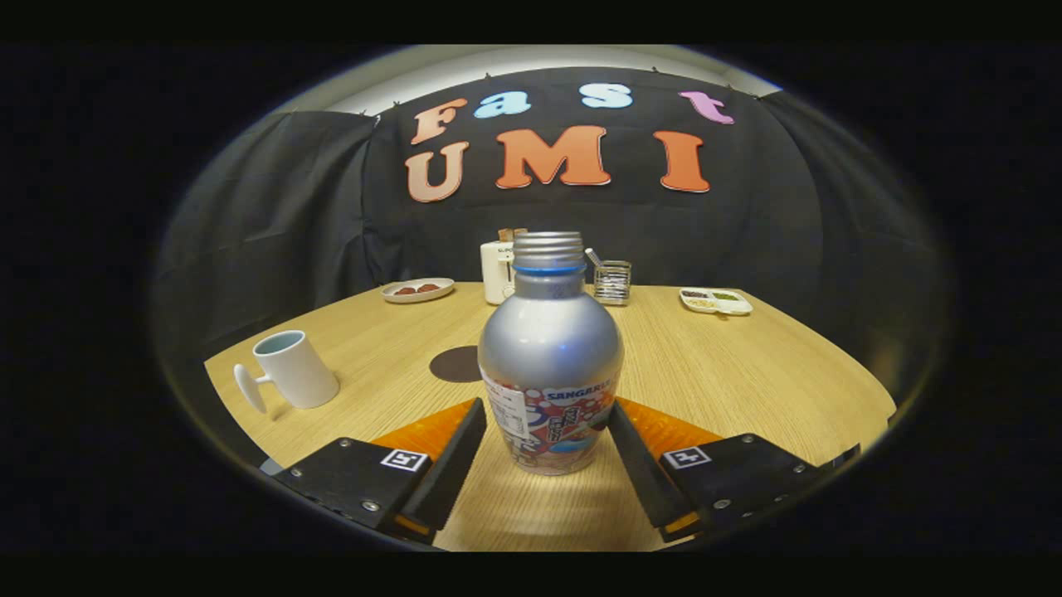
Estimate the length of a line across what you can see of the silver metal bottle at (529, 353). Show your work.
Actual size ≈ 6.5 cm
Edge pixels: (478, 353), (622, 353)
Size in pixels = 622 − 478 = 144 px
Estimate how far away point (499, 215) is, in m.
0.858
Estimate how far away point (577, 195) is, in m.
0.766
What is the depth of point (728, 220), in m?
0.655
